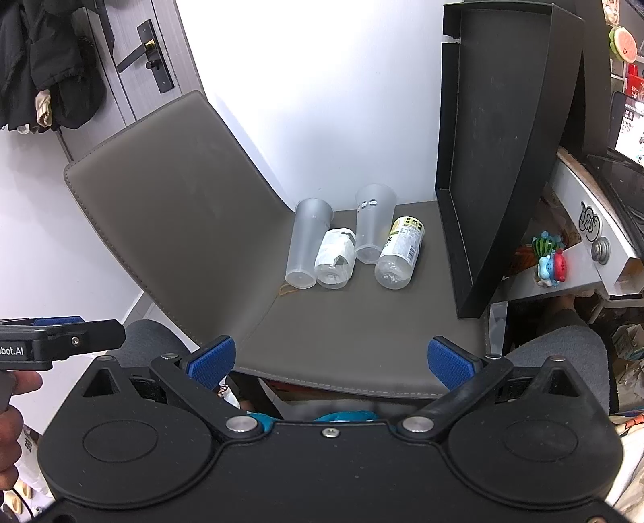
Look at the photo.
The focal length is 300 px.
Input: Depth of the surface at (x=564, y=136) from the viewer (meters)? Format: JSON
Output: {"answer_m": 0.214}
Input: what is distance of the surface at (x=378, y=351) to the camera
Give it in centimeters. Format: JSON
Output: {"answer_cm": 41.5}
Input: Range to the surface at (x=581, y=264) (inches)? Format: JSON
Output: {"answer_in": 7.5}
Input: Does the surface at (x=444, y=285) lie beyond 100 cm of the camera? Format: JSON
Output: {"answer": false}
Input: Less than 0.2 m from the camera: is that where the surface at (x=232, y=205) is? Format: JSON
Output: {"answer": false}
